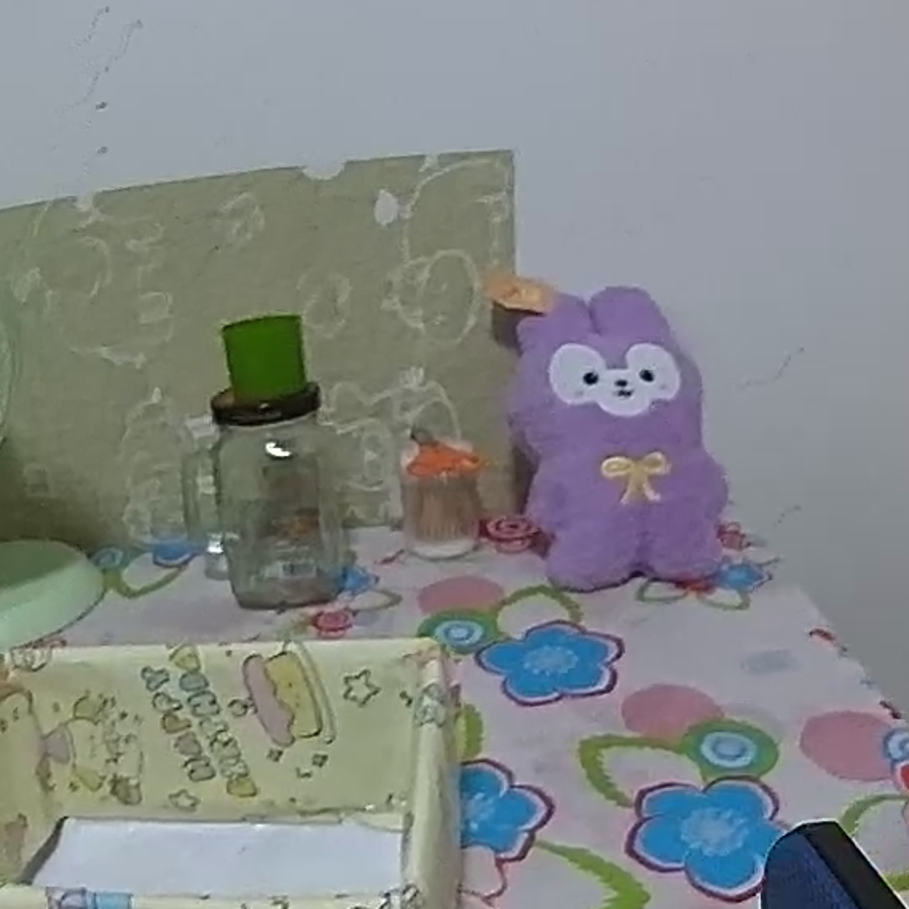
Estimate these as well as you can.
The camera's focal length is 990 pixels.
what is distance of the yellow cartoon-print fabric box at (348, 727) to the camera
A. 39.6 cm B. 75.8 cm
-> A
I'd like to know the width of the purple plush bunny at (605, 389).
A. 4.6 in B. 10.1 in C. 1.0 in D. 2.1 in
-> A
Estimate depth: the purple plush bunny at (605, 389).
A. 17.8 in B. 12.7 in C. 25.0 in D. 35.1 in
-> C
